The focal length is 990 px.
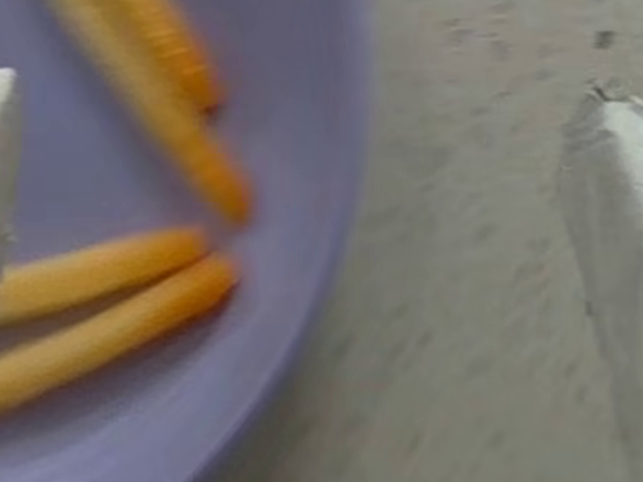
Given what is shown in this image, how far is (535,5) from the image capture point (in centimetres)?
19.2

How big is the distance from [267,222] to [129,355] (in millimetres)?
42

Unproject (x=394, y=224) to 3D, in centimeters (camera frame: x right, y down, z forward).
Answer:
(1.4, -0.4, 20.1)

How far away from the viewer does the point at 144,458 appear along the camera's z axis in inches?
7.86

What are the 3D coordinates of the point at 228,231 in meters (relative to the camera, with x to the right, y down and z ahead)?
(-0.019, -0.002, 0.202)

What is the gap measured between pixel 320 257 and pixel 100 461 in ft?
0.222

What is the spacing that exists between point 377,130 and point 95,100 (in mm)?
60

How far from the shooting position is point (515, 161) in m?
0.197

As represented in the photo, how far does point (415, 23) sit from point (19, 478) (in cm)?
12.7

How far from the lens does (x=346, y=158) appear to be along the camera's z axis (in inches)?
7.10

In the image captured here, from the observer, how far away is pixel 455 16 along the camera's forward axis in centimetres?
19.4

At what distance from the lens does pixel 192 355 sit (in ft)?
0.669

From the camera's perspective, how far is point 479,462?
20.3cm

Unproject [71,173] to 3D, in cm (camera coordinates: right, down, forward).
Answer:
(-5.5, -1.5, 20.9)

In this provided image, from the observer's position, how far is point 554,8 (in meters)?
0.192

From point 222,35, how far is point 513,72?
5.7 centimetres

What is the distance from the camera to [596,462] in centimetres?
20.2
